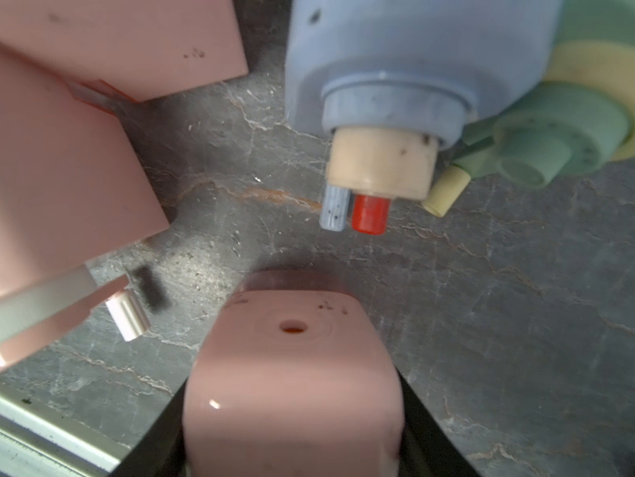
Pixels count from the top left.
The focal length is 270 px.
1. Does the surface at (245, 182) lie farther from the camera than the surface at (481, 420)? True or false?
false
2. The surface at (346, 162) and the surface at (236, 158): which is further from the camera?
the surface at (236, 158)
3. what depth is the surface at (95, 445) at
13.7 cm
